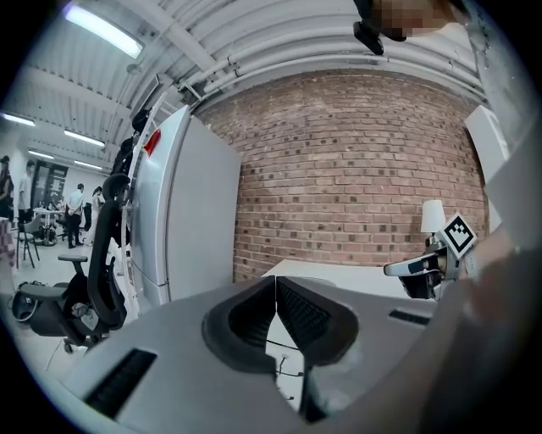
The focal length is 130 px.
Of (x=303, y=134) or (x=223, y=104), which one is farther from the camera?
(x=223, y=104)

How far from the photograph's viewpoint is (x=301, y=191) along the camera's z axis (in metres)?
0.811

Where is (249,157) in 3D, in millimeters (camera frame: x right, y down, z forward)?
(-182, -475, 987)

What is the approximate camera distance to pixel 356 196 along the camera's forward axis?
68.6 centimetres

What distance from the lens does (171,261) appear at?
0.456 m

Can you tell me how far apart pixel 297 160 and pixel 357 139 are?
1.473 ft

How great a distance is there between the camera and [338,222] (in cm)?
71.4

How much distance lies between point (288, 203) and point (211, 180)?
495 mm

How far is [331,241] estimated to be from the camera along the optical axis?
2.355ft

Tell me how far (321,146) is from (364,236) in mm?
646

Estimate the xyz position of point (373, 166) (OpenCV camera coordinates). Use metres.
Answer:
(0.640, -0.307, 0.654)

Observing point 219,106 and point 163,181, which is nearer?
point 163,181

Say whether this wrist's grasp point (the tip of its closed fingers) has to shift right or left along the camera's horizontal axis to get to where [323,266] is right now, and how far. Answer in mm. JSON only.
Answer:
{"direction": "right", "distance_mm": 293}

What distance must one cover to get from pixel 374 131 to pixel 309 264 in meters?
1.006

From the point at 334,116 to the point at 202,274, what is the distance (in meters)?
1.366

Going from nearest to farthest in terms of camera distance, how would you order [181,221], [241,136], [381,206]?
[181,221]
[381,206]
[241,136]

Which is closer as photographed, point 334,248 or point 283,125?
point 334,248

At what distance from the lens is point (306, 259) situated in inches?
29.94

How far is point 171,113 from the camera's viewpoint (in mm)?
845

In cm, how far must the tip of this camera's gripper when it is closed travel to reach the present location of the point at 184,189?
60.3

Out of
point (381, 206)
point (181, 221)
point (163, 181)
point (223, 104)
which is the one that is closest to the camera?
point (163, 181)

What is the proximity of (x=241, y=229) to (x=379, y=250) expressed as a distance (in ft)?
3.053

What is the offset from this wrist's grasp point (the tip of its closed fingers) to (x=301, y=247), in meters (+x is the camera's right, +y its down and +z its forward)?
(0.183, 0.148, 0.668)

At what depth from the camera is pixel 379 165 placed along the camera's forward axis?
2.092 ft

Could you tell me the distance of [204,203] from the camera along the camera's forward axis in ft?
2.079

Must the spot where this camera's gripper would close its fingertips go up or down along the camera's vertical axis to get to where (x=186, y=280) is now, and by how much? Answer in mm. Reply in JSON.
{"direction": "down", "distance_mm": 264}

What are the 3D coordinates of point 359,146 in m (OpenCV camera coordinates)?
(0.584, -0.458, 0.690)
